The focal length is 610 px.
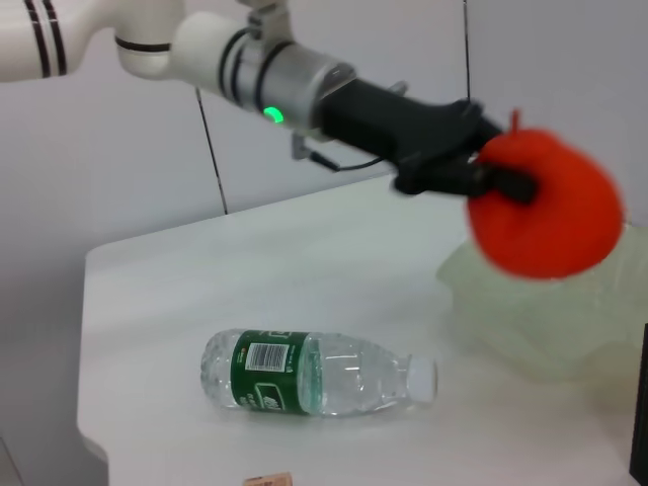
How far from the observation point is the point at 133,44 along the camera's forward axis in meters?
0.457

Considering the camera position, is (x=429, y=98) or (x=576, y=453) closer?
(x=576, y=453)

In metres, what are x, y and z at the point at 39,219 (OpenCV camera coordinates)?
(-0.389, -0.034, 0.828)

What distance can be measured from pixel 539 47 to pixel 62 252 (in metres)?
0.683

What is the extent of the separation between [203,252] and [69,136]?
231 mm

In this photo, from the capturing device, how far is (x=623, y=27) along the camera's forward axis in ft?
2.059

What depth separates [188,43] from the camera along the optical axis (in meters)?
0.457

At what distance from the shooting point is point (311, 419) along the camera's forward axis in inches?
18.51

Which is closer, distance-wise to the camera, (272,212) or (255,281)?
(255,281)

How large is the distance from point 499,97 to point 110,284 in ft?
1.895

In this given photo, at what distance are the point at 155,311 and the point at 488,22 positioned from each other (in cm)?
58.4

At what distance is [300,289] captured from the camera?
0.661m

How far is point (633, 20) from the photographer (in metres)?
0.612

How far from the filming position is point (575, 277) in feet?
1.904

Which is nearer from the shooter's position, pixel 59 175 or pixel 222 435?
pixel 222 435

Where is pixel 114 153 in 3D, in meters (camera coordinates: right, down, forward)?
(-0.289, -0.122, 0.826)

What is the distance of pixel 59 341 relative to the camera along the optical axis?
35.54 inches

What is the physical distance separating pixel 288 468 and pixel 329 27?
61.7 cm

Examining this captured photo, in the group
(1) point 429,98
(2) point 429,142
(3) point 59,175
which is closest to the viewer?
(2) point 429,142

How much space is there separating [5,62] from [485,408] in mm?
406

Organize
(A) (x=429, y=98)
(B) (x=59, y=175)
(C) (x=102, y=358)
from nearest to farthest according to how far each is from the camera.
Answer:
(C) (x=102, y=358) < (B) (x=59, y=175) < (A) (x=429, y=98)

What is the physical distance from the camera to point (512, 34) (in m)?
0.804

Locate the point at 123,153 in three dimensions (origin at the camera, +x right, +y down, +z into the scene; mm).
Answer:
(-279, -123, 829)
